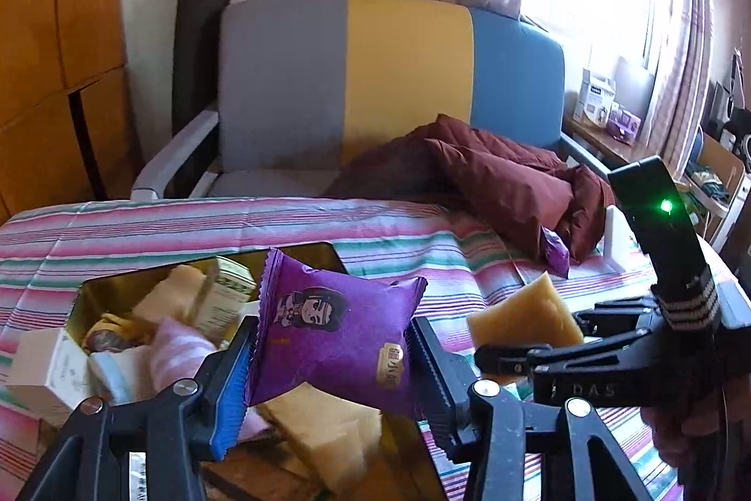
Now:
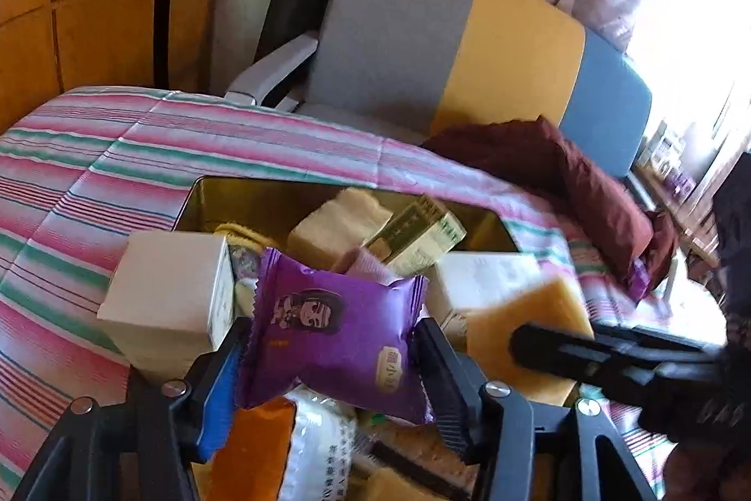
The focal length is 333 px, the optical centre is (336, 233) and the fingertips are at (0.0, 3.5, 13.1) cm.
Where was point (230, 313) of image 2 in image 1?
[83, 377]
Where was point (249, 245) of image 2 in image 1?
[111, 328]
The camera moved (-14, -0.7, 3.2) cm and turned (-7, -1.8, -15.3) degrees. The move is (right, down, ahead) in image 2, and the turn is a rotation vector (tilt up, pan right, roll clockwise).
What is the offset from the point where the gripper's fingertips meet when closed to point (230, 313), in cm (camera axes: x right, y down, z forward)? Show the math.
Match in image 1: (83, 377)
Lens distortion: too large to triangulate
Depth by eye ≈ 14.6 cm
Right of the camera ≈ -4.9 cm
Down from the camera ≈ 3.7 cm
From the fingertips = (right, down, depth) - fingertips = (-4.9, 3.7, 14.6) - (0.0, 3.5, 13.1) = (-4.9, 0.2, 1.5) cm
Would the fingertips close on that exact spot? maybe
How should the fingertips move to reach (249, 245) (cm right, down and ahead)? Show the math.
Match in image 1: (111, 328)
Lens distortion: too large to triangulate
Depth by eye ≈ 20.5 cm
Right of the camera ≈ -5.5 cm
Down from the camera ≈ 0.8 cm
From the fingertips = (right, down, depth) - fingertips = (-5.5, 0.8, 20.5) - (0.0, 3.5, 13.1) = (-5.5, -2.7, 7.4) cm
Would the fingertips close on that exact spot? no
